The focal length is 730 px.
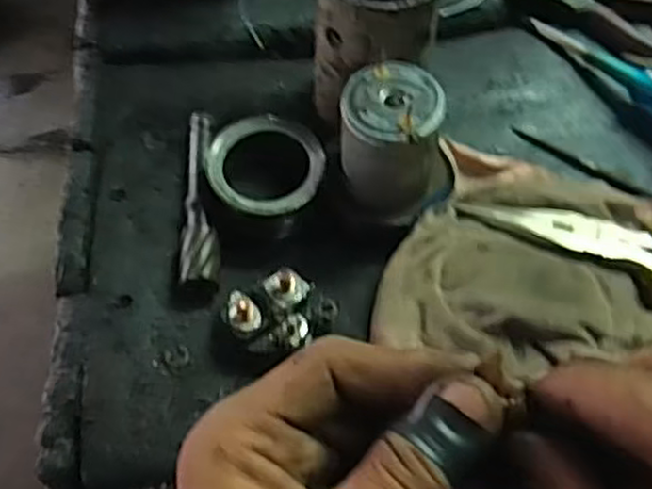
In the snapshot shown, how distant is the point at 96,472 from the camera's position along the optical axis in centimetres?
33.9

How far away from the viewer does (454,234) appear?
1.299ft

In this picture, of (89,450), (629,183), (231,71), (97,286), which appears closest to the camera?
(89,450)

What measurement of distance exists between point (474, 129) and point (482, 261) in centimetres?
11.2

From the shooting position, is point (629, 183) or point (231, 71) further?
point (231, 71)

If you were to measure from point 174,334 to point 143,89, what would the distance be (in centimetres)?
17.7

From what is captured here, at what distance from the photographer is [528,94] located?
1.545 feet

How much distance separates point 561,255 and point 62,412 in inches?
10.16

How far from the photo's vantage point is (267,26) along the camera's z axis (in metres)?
0.507

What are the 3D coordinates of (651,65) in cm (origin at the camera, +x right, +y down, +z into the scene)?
(20.1, -11.2, 45.8)

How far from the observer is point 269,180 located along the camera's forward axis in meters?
0.435

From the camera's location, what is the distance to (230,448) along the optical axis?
0.218 m

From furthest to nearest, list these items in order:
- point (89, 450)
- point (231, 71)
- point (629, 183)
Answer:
point (231, 71)
point (629, 183)
point (89, 450)

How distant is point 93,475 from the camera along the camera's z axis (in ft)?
1.112

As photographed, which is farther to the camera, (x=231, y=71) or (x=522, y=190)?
(x=231, y=71)

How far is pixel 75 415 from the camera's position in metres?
0.343

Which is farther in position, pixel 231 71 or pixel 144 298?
pixel 231 71

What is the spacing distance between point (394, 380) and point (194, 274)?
0.573 ft

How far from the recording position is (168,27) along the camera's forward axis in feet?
1.631

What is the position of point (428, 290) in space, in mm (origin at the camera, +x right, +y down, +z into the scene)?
(51, 22, 377)

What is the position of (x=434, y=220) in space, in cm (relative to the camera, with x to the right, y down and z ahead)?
(5.7, -1.4, 39.3)

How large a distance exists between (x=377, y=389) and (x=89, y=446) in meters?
0.175
